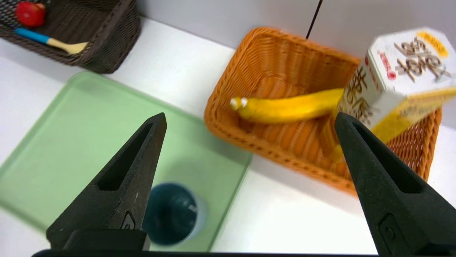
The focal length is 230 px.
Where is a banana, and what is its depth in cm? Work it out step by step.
Position in the image: (307, 106)
Opposite edges: (286, 98), (288, 122)
Size in the image = sqrt((288 - 286)^2 + (122 - 98)^2) = 24 px
True size ≈ 3.8 cm
Distance = focal length * true size / size in the image = 230 * 3.8 / 24 = 36.4 cm
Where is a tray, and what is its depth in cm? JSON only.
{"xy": [95, 113], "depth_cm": 42.5}
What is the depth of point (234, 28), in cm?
41.2
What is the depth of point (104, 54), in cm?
39.7
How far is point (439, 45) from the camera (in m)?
0.177
